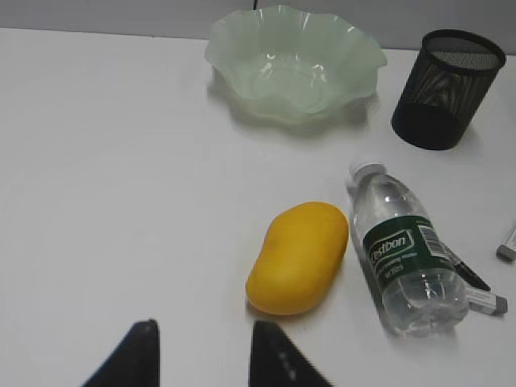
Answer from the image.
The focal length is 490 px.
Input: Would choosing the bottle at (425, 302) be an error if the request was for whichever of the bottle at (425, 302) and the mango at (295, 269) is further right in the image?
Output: no
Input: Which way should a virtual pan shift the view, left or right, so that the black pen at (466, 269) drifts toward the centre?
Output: right
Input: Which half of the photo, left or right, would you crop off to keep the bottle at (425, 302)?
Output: left
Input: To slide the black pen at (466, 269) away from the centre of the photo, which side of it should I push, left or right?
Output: left
